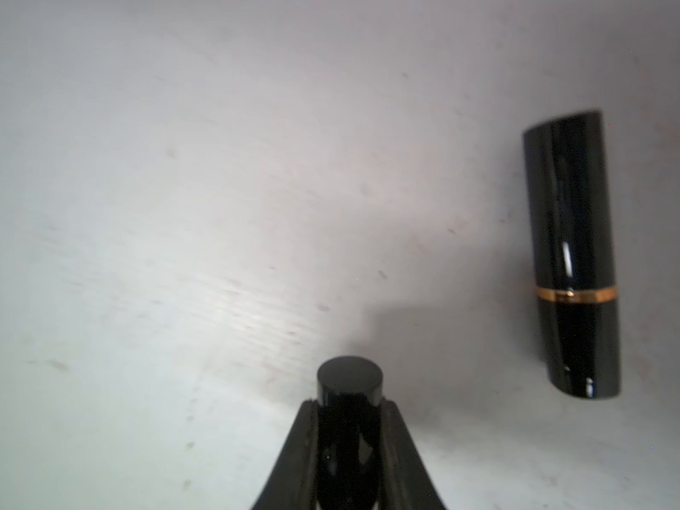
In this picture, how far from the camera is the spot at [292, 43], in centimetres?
10.5 cm.
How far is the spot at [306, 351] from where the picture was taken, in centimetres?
11.8 cm.
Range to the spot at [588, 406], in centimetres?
10.6 cm.
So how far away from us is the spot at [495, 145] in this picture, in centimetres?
10.0 cm.
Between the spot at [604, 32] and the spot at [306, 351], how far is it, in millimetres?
148 mm.
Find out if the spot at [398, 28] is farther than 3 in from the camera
Yes.
